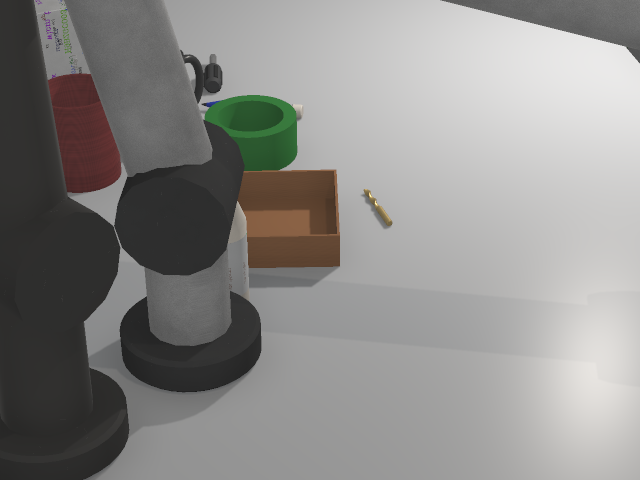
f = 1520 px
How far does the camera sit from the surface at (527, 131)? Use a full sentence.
In camera coordinates, the surface at (527, 131) has a depth of 1.80 m.
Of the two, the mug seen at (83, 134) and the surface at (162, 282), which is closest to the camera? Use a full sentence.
Of the mug seen at (83, 134) and the surface at (162, 282), the shallower in depth is the surface at (162, 282).
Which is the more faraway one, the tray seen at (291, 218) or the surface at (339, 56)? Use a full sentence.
Given the tray seen at (291, 218) and the surface at (339, 56), the farther one from the lens is the surface at (339, 56).
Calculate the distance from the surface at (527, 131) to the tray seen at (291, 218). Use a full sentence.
Measured in 3D, the distance from the surface at (527, 131) to the tray seen at (291, 218) is 0.34 m.
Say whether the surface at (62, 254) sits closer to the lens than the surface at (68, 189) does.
yes
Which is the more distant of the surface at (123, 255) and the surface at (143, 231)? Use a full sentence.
Between the surface at (123, 255) and the surface at (143, 231), the more distant from the lens is the surface at (123, 255).
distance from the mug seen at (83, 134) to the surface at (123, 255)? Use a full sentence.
distance from the mug seen at (83, 134) to the surface at (123, 255) is roughly 0.16 m
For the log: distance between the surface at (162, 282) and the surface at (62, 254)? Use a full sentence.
The distance separating the surface at (162, 282) and the surface at (62, 254) is roughly 0.19 m.
